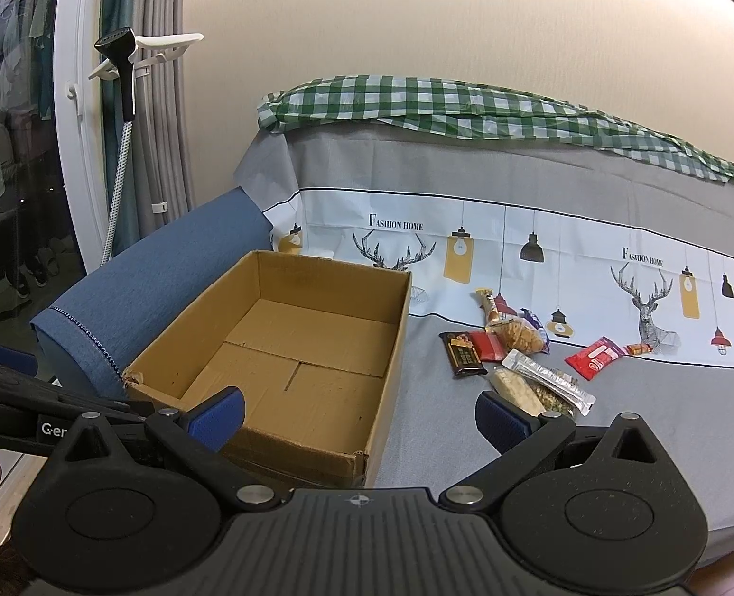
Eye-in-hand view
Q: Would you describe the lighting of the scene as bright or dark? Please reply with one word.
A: Bright
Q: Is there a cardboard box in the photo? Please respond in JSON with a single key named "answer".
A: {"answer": "yes"}
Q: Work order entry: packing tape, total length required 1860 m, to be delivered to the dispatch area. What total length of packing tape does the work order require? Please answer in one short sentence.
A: The work order requires 1860 m of packing tape.
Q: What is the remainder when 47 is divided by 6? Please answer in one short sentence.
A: The remainder is 5.
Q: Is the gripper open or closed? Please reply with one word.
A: Open
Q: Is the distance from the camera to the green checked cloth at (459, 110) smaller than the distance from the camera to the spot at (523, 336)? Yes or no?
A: No
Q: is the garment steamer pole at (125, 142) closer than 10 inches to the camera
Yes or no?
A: No
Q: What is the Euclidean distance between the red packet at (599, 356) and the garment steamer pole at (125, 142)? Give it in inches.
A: 45.5
